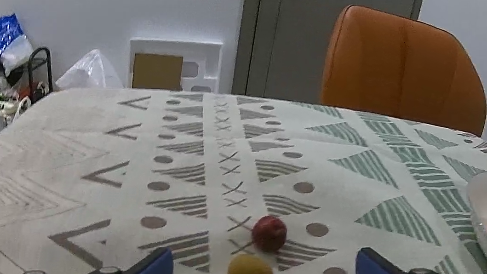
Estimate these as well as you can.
(1) Find a dark red fruit. Give the pixel, then the depth in cm.
Solution: x=269, y=234, 23.0cm
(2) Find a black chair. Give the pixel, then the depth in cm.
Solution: I can't find the black chair in this picture.
